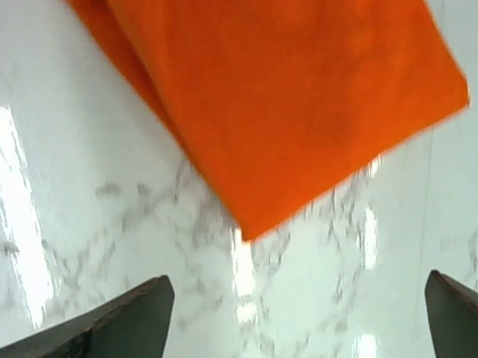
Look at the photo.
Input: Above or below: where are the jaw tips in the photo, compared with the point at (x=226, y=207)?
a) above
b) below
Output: b) below
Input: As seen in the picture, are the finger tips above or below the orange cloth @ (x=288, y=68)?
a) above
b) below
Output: b) below
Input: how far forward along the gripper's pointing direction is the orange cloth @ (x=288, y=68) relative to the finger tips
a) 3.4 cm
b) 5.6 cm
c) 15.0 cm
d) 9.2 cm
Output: c) 15.0 cm
